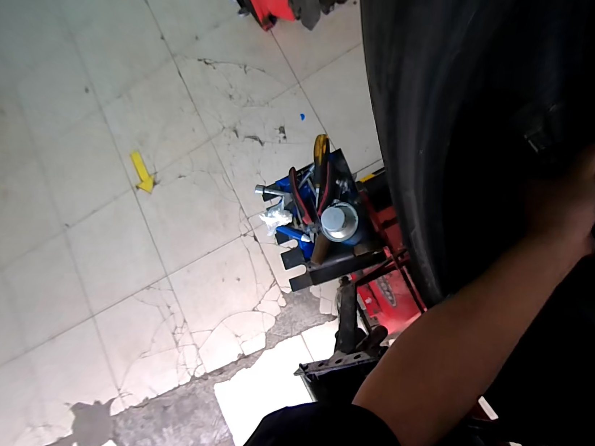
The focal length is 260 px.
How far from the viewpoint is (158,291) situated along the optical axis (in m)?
1.498

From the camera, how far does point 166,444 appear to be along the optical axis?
4.711 ft

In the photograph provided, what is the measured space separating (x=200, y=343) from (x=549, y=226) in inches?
62.46

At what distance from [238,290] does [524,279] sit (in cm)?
138.6

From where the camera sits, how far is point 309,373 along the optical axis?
1.216ft

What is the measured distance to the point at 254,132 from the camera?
1503 mm

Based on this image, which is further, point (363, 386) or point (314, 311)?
point (314, 311)

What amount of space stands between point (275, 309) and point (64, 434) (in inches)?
56.11

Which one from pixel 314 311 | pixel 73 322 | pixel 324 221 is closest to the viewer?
pixel 324 221

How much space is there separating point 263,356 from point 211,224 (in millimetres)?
788

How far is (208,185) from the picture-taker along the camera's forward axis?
5.174ft

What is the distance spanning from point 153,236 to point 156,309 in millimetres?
450

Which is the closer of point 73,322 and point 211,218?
point 211,218

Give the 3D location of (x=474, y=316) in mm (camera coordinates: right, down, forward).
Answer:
(163, 86, 243)

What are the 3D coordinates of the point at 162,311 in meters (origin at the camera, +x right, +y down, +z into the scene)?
(-0.772, 0.507, 1.504)

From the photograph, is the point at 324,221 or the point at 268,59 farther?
the point at 268,59

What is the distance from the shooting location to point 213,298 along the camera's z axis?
1.467m

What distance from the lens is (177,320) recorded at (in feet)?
4.899

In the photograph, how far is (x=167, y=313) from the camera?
4.957ft

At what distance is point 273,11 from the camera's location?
4.707 feet

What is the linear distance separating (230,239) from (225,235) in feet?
0.161

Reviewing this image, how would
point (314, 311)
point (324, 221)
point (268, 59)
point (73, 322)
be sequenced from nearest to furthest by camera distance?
point (324, 221) < point (314, 311) < point (268, 59) < point (73, 322)

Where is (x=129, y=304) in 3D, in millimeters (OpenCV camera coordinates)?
(-935, 456, 1462)
